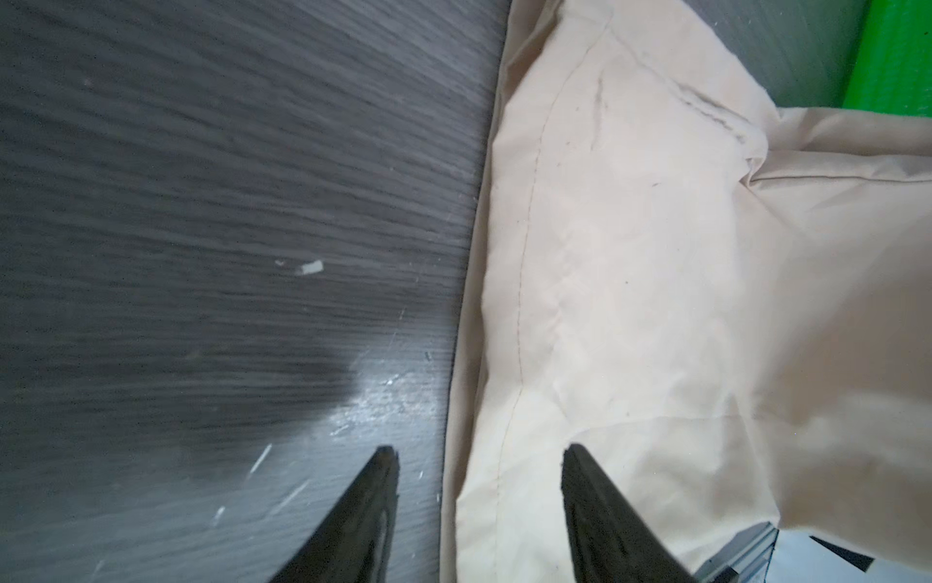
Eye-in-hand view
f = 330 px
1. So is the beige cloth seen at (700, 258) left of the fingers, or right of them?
My answer: right.
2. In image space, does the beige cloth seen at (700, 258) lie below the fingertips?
No.
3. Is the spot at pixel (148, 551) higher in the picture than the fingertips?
No.
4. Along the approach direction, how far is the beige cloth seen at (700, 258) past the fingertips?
About 4.1 inches along the axis.
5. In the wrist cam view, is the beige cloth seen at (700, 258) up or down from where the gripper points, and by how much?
Looks like 0.6 inches up.
